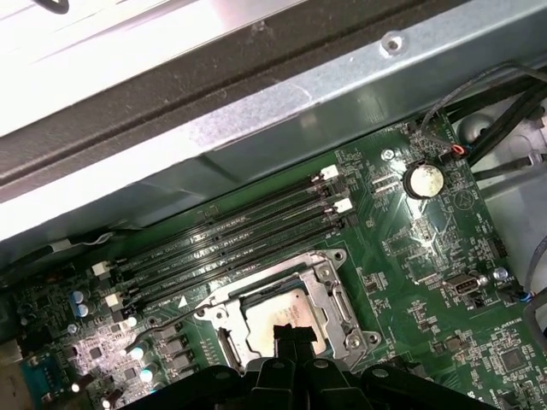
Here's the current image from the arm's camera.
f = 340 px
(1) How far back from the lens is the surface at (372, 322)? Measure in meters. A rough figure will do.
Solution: Approximately 0.21 meters.
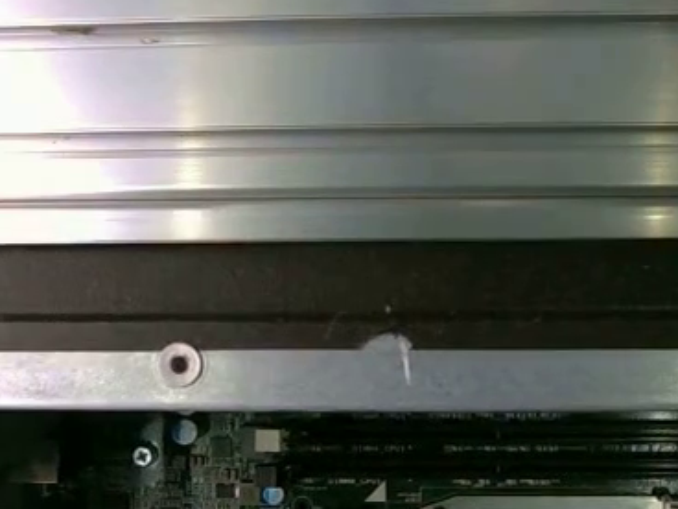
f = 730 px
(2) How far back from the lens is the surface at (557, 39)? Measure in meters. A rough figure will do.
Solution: Approximately 0.26 meters.
